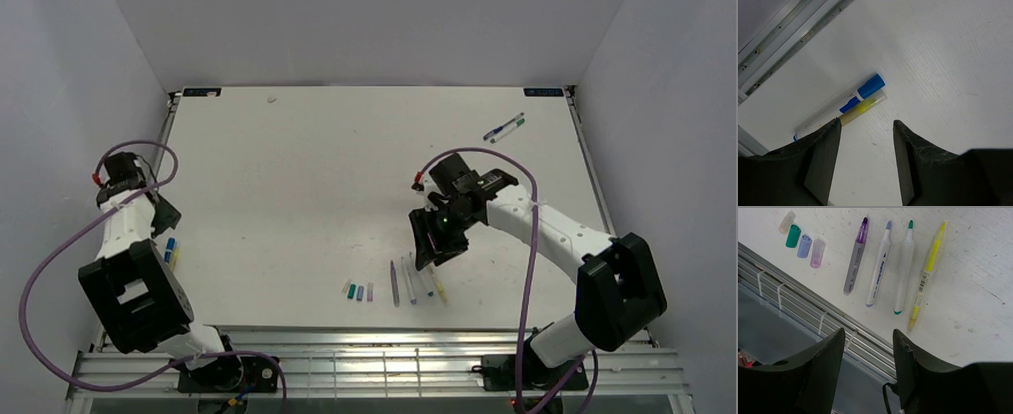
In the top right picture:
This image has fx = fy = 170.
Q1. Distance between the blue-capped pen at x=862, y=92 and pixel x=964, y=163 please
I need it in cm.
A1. 16.5

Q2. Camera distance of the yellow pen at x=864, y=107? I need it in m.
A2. 0.209

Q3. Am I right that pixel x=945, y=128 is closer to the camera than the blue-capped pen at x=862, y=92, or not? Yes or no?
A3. no

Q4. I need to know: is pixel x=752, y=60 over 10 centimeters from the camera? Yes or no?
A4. yes

